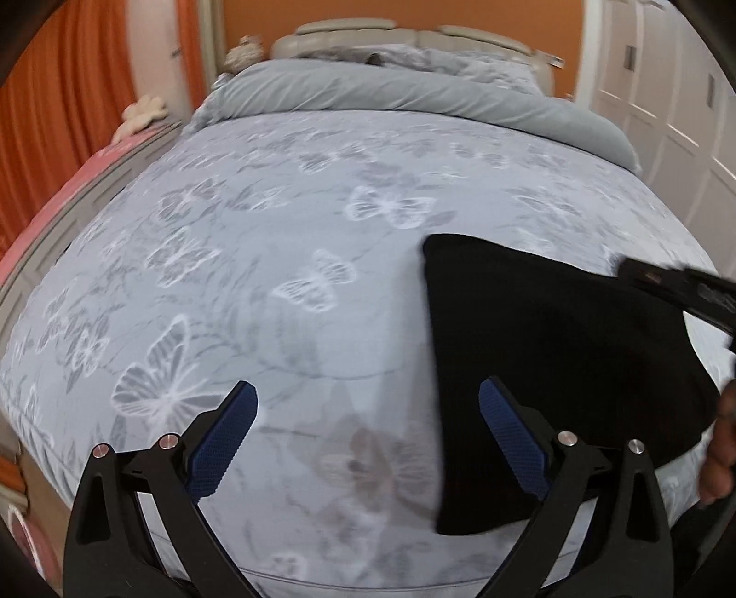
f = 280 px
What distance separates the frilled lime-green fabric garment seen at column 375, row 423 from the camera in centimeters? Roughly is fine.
not in this picture
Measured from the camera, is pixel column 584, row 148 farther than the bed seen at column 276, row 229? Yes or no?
yes
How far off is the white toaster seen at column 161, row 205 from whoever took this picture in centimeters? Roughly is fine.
not in this picture
